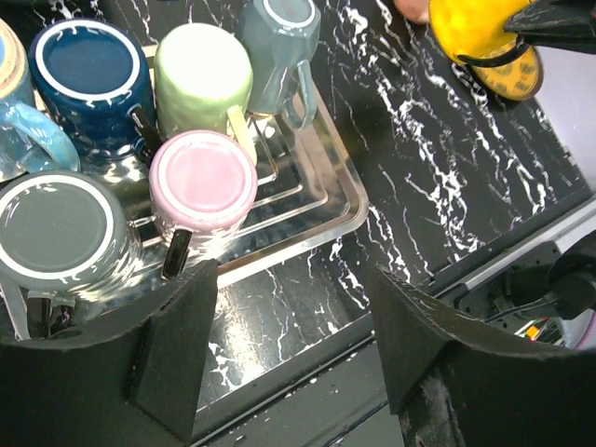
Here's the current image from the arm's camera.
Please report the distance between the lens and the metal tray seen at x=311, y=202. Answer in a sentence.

In camera coordinates, the metal tray seen at x=311, y=202 has a depth of 0.399 meters.

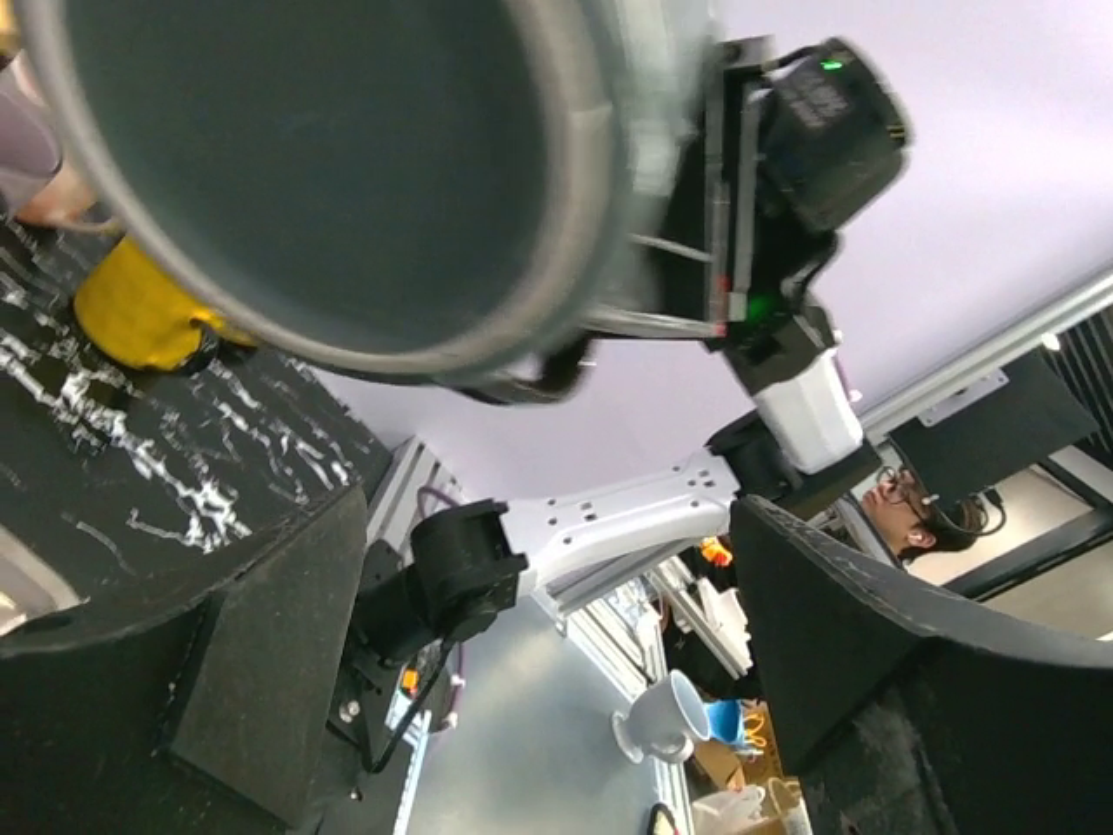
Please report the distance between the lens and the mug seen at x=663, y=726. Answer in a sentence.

In camera coordinates, the mug seen at x=663, y=726 has a depth of 0.789 meters.

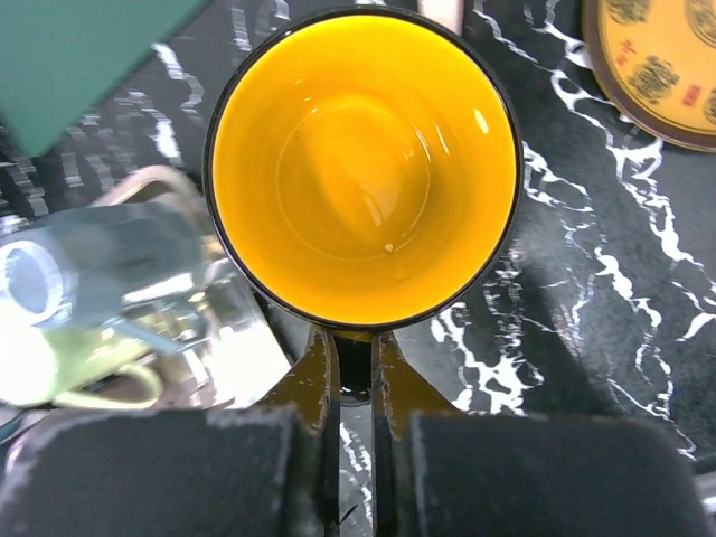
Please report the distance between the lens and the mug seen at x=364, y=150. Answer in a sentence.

In camera coordinates, the mug seen at x=364, y=150 has a depth of 0.148 meters.

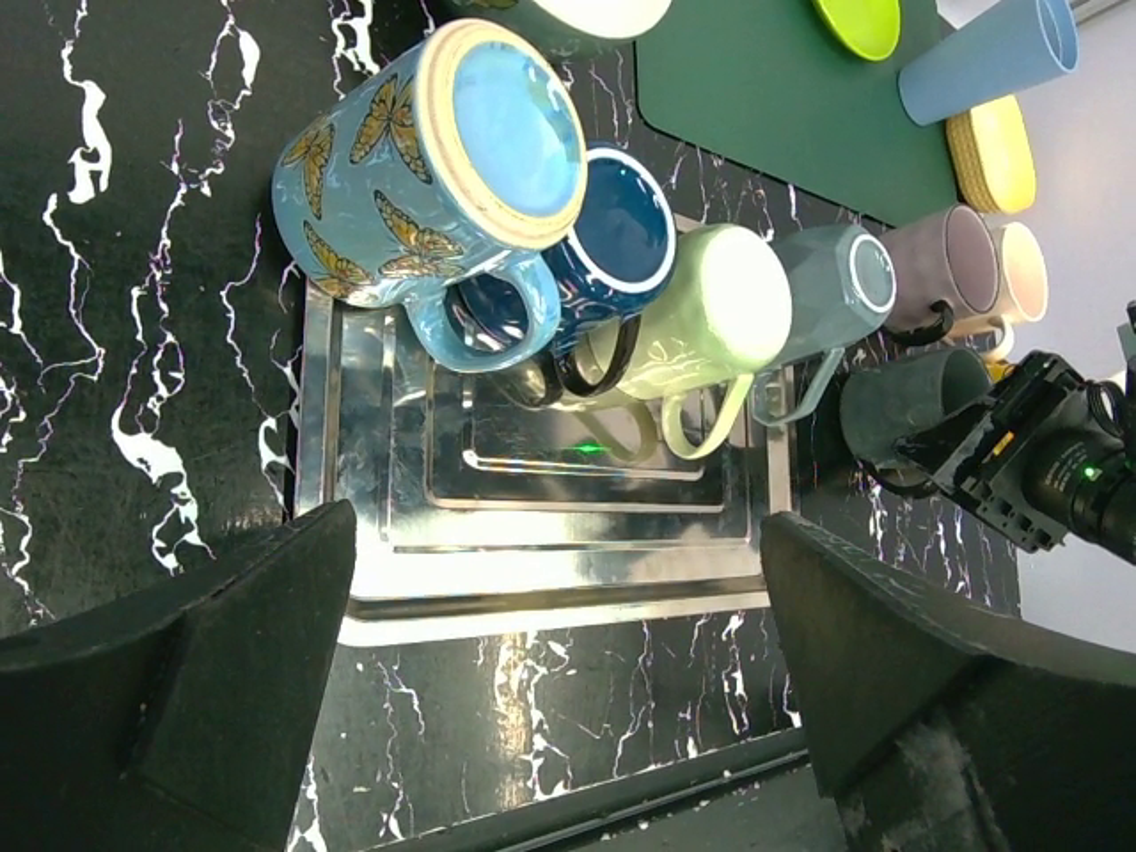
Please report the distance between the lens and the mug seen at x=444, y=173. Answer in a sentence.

In camera coordinates, the mug seen at x=444, y=173 has a depth of 0.229 meters.

